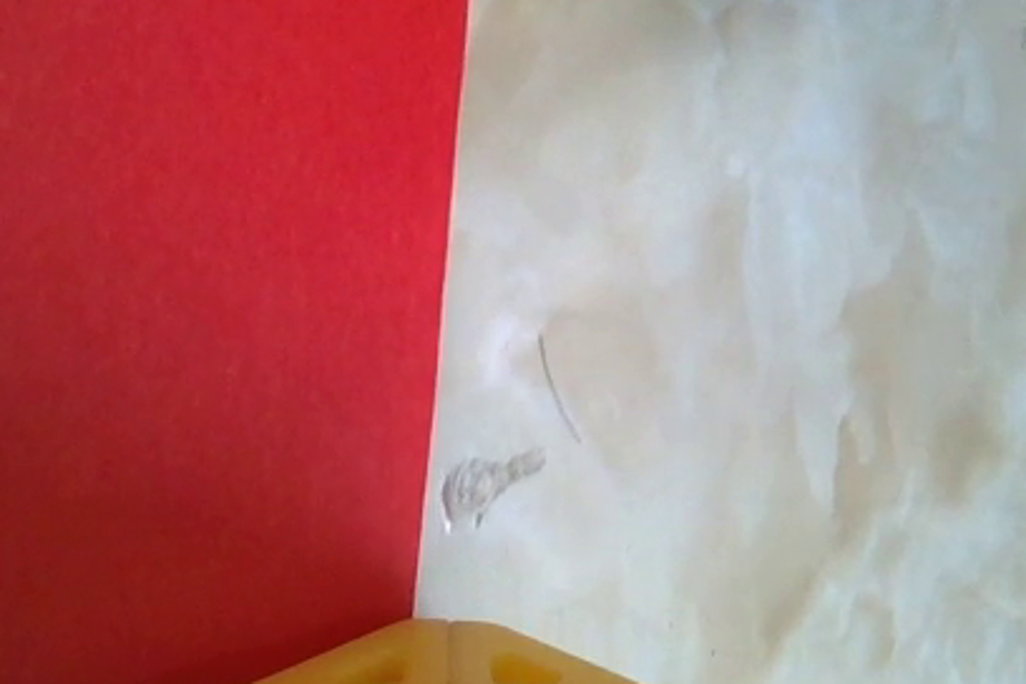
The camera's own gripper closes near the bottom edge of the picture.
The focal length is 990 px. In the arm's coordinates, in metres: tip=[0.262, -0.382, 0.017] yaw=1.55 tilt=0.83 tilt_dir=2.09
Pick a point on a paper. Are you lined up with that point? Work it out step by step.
Paper: pixel (31, 255)
Where the gripper would land if lowered straight down: (423, 661)
Error right in the image ≈ -0.037 m
Error up in the image ≈ 0.040 m
Image right, in the arm's axes = (cos(yaw), sin(yaw)) = (cos(1.55), sin(1.55)) = (0.021, 1.000)
Image up, in the arm's axes = (-sin(yaw), cos(yaw)) = (-1.000, 0.021)
Move = error right * image right + error up * image up = -0.037 * (0.021, 1.000) + 0.040 * (-1.000, 0.021) = (-0.041, -0.036) m
Target = tip + move = (0.262, -0.382) + (-0.041, -0.036) = (0.221, -0.418) m
Length of the move = sqrt((-0.041)^2 + (-0.036)^2) = 0.055 m
Lined up (within 0.02 m)? 0.055 >= 0.02, so no
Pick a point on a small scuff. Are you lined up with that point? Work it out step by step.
Small scuff: pixel (491, 481)
Where the gripper would land if lowered straight down: (423, 661)
Error right in the image ≈ 0.009 m
Error up in the image ≈ 0.017 m
Image right, in the arm's axes = (cos(yaw), sin(yaw)) = (cos(1.55), sin(1.55)) = (0.021, 1.000)
Image up, in the arm's axes = (-sin(yaw), cos(yaw)) = (-1.000, 0.021)
Move = error right * image right + error up * image up = 0.009 * (0.021, 1.000) + 0.017 * (-1.000, 0.021) = (-0.017, 0.009) m
Target = tip + move = (0.262, -0.382) + (-0.017, 0.009) = (0.245, -0.373) m
Length of the move = sqrt((-0.017)^2 + 0.009^2) = 0.019 m
Lined up (within 0.02 m)? 0.019 < 0.02, so yes
